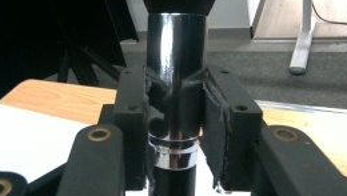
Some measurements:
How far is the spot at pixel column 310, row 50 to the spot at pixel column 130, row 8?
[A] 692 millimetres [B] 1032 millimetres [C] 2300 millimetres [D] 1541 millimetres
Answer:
B
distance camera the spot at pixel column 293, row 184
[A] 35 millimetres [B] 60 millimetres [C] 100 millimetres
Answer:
B
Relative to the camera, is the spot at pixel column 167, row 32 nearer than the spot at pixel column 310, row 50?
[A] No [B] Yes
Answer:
B
